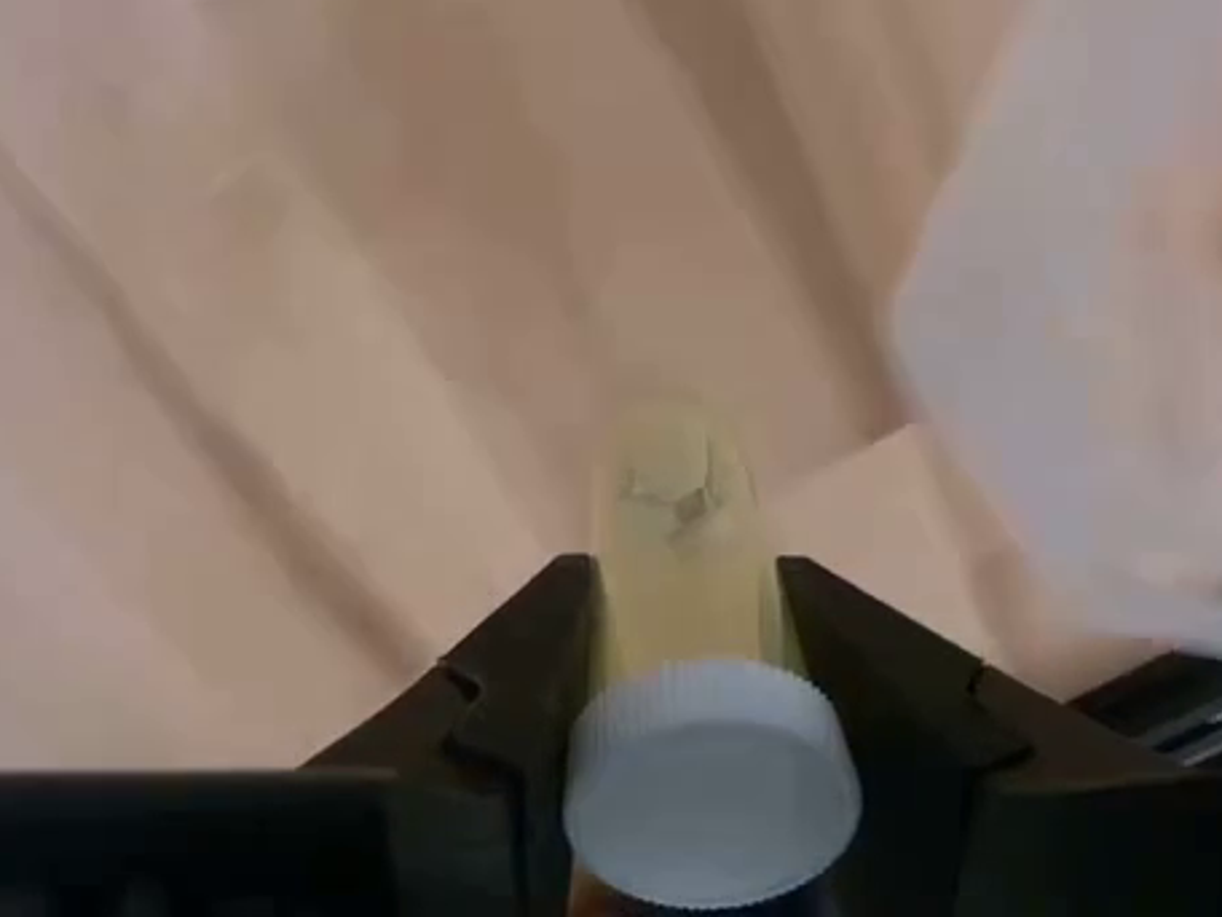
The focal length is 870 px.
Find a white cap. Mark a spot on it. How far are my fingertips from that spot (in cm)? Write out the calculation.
Where the fingertips would meet: pixel (694, 585), depth ≈ 10.9 cm
White cap: pixel (714, 786), depth ≈ 7.3 cm
Forward = object depth − fingertip depth = 7.3 − 10.9 = -3.6 cm
Right of the fingertips ≈ -0.2 cm
Down from the fingertips ≈ 1.1 cm
Distance = √(forward² + right² + down²) = √((-3.6)² + (-0.2)² + 1.1²) = 3.8 cm
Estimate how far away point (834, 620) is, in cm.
8.6
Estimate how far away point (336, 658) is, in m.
0.213
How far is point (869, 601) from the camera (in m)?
0.091
